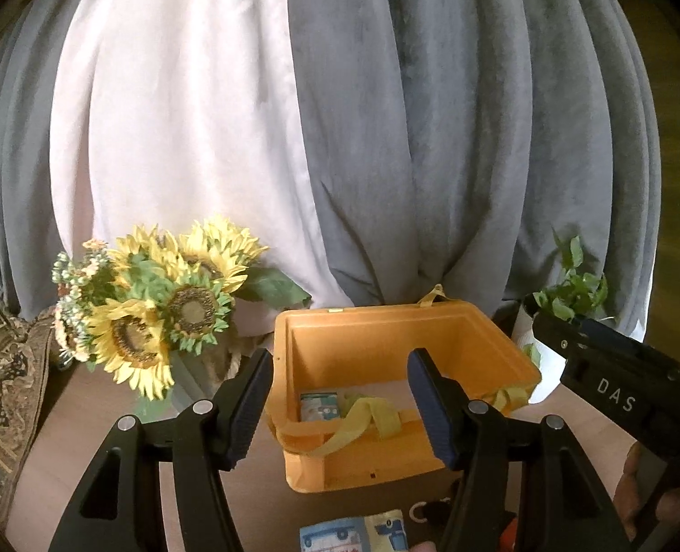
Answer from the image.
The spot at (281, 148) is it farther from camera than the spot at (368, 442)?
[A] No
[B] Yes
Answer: B
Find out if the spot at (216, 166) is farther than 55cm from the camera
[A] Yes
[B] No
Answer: B
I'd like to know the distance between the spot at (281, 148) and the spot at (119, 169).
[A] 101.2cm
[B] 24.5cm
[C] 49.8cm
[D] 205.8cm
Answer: B
